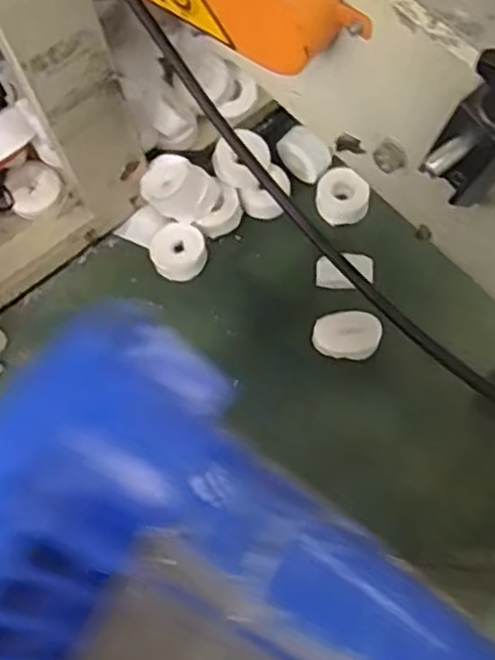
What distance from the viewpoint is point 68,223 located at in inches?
47.13

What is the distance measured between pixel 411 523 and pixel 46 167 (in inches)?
33.84

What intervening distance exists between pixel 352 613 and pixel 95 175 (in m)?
0.973

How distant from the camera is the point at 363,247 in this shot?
1269mm

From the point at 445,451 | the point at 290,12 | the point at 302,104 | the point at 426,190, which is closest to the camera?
the point at 290,12

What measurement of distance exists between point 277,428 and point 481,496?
35.5 cm

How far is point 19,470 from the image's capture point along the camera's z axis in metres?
0.273

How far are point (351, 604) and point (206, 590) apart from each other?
0.221 ft

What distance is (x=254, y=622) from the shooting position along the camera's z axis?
30.1 centimetres

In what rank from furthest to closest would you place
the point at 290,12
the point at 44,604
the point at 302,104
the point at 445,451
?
the point at 445,451, the point at 302,104, the point at 290,12, the point at 44,604

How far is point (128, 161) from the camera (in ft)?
3.808

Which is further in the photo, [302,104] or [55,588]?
[302,104]

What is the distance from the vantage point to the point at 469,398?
112.2 cm

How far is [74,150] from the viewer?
105.9 centimetres

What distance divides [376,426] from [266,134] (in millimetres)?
616

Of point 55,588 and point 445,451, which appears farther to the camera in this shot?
point 445,451

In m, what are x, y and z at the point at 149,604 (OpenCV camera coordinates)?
(-0.038, 0.112, 0.291)

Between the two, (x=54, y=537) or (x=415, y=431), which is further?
(x=415, y=431)

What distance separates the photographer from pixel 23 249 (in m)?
1.184

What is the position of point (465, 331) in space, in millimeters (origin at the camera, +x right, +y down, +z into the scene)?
(386, 1, 1176)

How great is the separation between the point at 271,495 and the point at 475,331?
0.929 m

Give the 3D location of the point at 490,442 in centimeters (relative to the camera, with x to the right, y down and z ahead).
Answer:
(40.3, 18.5, 110.7)

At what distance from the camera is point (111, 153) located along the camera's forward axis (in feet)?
3.684
